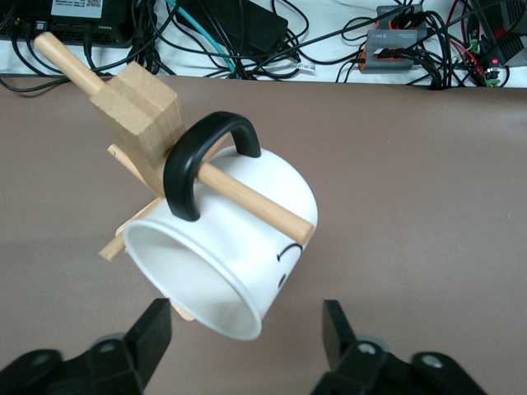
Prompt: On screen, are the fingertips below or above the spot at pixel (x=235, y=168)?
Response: The fingertips appear below the spot at pixel (x=235, y=168) in the photo.

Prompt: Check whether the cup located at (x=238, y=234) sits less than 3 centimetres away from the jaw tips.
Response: No.

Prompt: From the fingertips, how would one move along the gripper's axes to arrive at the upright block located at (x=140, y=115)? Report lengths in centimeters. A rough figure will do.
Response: Roughly 4 centimetres to the left, 10 centimetres up and 3 centimetres back.

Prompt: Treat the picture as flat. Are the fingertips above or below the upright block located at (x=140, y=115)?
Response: In the picture, the fingertips are below the upright block located at (x=140, y=115).

